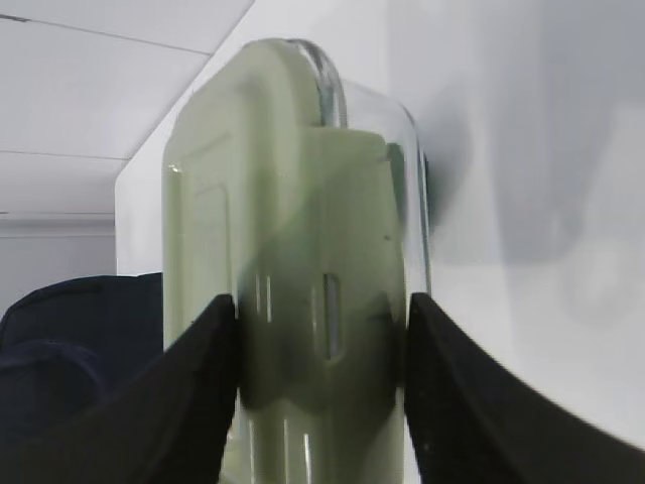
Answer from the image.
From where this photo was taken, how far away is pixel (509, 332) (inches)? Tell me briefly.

The camera sees pixel (509, 332) at a depth of 8 in.

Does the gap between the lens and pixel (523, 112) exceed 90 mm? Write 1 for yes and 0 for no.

1

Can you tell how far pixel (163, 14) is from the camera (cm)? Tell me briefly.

In camera coordinates, pixel (163, 14) has a depth of 44 cm.

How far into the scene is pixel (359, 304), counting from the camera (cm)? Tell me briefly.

Seen from the camera, pixel (359, 304) lies at a depth of 10 cm.

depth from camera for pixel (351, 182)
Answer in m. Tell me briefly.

From the viewpoint of this photo, pixel (351, 182) is 0.10 m away.

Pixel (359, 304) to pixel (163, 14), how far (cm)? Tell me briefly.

The straight-line distance between pixel (359, 304) and pixel (163, 14) is 42 cm.

